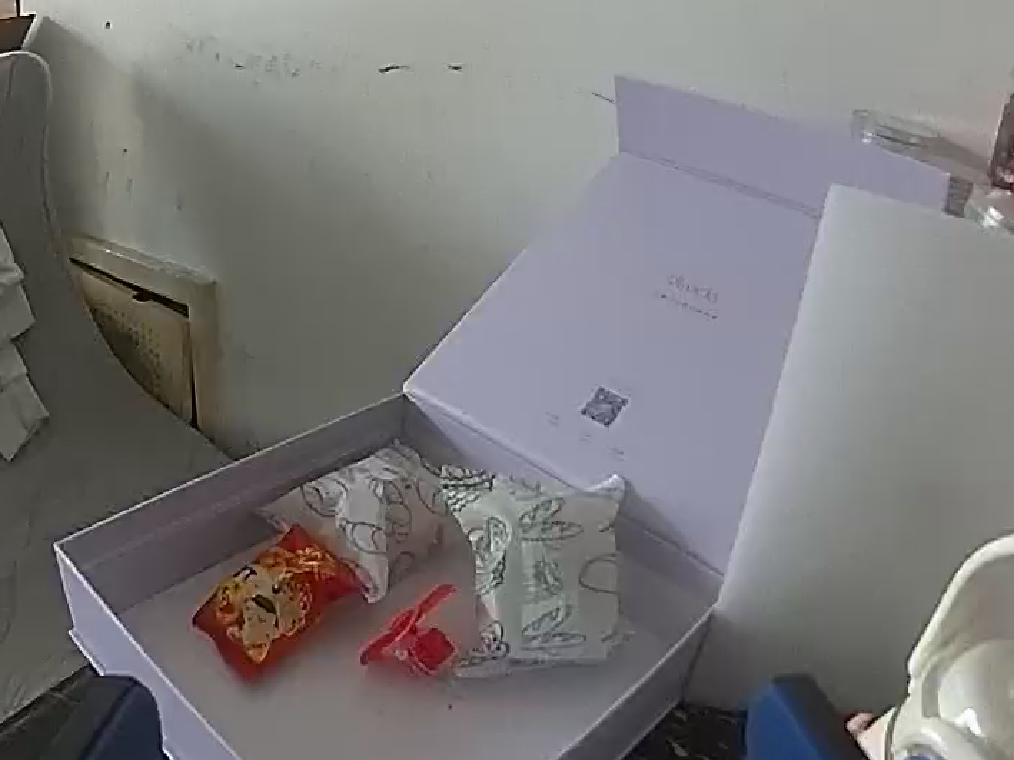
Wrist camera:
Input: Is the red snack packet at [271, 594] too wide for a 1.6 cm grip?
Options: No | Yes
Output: Yes
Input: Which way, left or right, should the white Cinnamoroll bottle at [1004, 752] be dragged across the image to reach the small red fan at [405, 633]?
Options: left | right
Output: left
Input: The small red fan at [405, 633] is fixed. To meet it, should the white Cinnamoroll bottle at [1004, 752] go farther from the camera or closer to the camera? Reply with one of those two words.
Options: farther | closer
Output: farther
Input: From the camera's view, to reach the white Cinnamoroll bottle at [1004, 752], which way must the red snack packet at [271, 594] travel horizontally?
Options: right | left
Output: right
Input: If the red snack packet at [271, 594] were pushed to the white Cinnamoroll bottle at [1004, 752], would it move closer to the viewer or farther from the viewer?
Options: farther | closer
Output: closer
